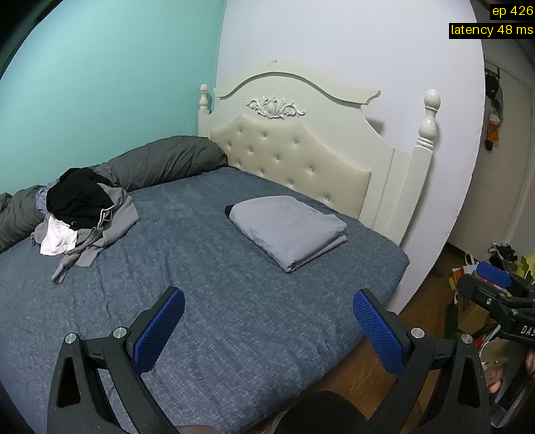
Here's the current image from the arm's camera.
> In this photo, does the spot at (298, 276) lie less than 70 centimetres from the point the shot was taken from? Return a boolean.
true
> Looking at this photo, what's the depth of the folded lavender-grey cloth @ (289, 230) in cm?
62.3 centimetres
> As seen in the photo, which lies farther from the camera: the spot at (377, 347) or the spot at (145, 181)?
the spot at (145, 181)
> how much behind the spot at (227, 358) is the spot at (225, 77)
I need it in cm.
82.7 centimetres
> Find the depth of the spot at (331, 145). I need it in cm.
74.1 centimetres
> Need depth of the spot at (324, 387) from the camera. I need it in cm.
64.9 centimetres
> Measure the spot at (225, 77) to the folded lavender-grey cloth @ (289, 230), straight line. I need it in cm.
125.3 centimetres
